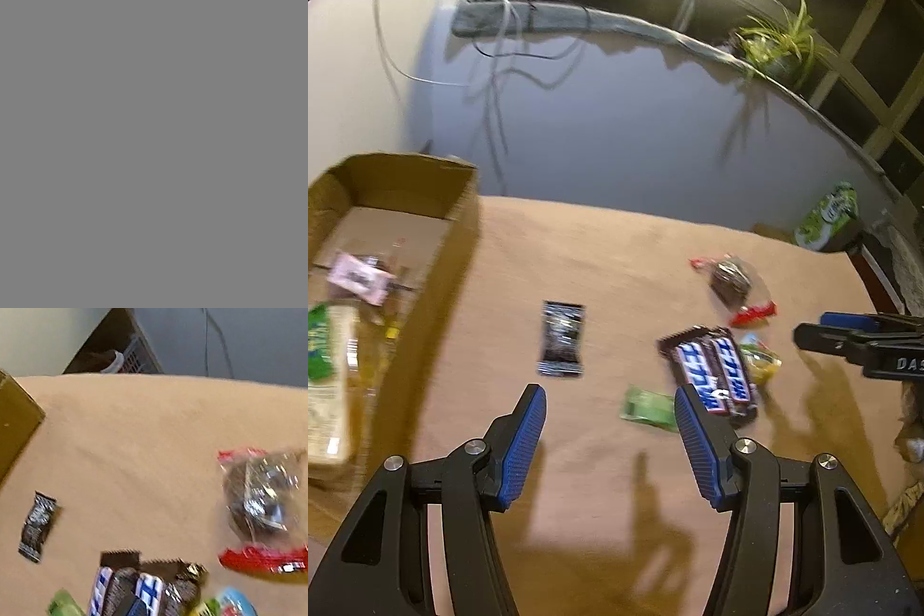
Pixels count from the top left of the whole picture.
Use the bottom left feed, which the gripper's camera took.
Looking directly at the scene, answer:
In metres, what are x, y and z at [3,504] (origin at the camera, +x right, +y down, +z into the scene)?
(-0.143, 0.033, 0.294)

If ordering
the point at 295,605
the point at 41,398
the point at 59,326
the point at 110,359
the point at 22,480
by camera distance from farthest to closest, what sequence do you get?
the point at 110,359 > the point at 59,326 > the point at 41,398 > the point at 22,480 > the point at 295,605

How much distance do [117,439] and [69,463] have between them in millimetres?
46

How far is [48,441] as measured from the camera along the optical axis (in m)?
0.304

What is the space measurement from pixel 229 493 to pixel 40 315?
51.8 centimetres

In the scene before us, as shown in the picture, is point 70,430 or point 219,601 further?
point 70,430

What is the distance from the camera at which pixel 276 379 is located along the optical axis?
29.19 inches

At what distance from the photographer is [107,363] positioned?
0.758 metres

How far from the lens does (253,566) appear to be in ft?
0.531

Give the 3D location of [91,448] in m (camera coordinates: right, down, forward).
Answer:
(-0.051, -0.012, 0.274)

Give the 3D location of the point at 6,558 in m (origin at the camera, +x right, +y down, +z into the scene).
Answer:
(-0.128, 0.074, 0.260)

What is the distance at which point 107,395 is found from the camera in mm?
300

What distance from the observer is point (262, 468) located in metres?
0.177

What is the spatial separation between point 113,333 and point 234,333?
0.941 feet

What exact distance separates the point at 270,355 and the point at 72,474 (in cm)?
57.3

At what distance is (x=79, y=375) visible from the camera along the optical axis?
13.96 inches

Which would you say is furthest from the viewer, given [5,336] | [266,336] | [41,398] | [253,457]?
[266,336]

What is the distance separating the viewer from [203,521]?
0.201 m

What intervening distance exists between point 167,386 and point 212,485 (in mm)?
105

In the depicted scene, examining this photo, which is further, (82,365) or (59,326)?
(82,365)

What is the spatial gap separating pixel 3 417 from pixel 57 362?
344 mm

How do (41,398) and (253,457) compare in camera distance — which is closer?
(253,457)

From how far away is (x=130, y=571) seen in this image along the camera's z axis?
0.183m
